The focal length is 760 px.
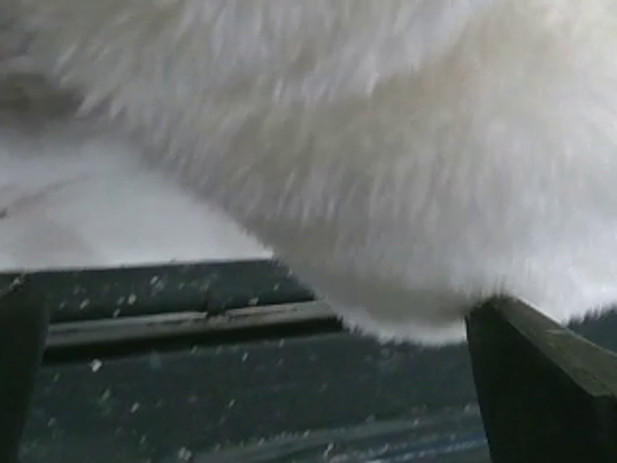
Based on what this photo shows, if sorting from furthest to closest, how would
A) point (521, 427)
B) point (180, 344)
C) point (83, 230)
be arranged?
point (180, 344) > point (83, 230) > point (521, 427)

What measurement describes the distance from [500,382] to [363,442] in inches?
6.37

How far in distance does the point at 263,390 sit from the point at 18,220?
10.1 cm

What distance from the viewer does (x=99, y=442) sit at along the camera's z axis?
0.234 metres

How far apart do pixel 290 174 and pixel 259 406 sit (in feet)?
0.501

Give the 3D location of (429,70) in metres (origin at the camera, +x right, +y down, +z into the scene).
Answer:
(0.017, -0.023, 0.110)

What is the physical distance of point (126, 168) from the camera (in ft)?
0.636

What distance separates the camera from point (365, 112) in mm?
111

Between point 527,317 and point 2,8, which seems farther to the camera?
point 2,8

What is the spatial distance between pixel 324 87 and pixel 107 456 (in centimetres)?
17.3

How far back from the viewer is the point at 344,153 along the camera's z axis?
11.5 cm

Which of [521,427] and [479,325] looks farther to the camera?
[479,325]

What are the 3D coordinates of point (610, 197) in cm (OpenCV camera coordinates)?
(5.0, -0.6, 12.7)

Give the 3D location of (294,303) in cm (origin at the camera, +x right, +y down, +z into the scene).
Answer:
(-0.5, 2.3, 23.9)

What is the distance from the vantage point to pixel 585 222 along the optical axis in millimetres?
131

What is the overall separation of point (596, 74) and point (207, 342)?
0.502 feet

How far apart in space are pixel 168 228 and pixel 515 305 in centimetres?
10.7

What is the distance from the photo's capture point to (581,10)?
4.24 inches

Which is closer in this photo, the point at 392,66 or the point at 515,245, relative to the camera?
the point at 392,66

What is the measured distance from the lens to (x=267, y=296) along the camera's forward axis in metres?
0.233

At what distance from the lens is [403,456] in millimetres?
295

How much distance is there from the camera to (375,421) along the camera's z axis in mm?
279

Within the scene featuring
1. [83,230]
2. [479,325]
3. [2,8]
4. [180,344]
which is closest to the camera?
[479,325]
